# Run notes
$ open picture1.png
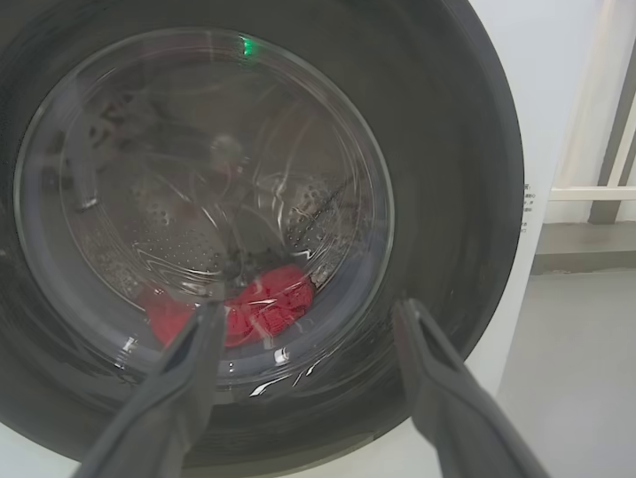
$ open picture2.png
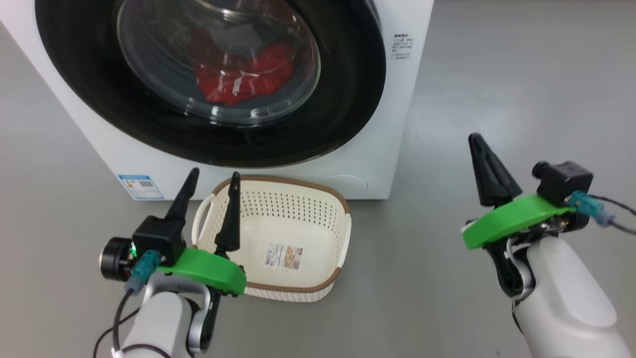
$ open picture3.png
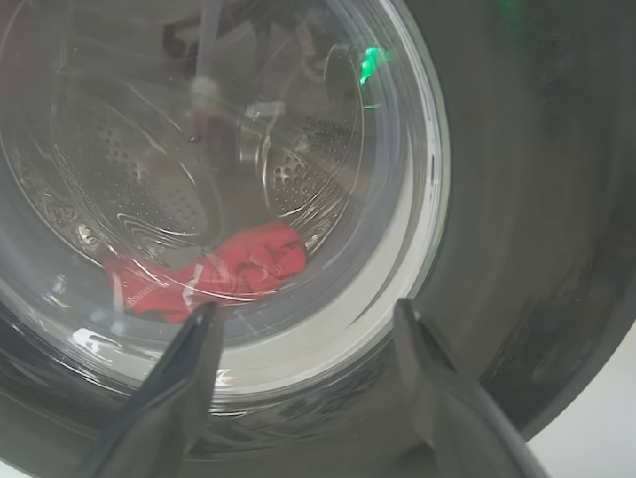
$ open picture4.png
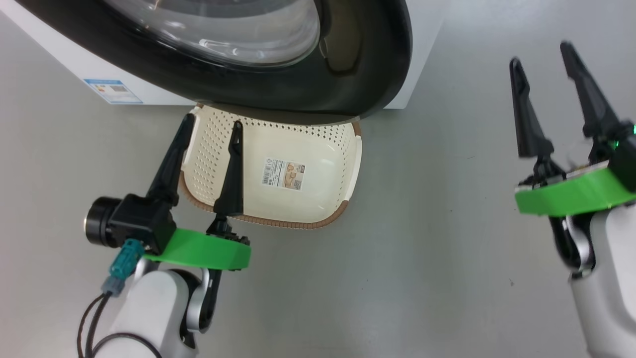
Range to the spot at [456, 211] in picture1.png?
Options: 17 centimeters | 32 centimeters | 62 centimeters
32 centimeters
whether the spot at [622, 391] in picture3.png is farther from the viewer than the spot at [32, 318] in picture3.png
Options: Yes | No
Yes
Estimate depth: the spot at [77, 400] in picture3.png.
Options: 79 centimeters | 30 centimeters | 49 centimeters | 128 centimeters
30 centimeters
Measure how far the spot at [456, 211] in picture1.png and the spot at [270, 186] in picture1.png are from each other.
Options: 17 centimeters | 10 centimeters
17 centimeters
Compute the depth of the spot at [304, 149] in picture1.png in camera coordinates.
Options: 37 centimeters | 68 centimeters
37 centimeters
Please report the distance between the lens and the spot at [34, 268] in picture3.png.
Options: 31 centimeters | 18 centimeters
31 centimeters
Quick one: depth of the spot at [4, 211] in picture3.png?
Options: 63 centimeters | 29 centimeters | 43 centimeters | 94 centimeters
29 centimeters
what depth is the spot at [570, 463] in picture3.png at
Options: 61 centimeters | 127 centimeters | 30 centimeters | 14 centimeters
61 centimeters
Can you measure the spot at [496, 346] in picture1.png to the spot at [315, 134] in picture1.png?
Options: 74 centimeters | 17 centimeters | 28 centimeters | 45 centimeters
28 centimeters
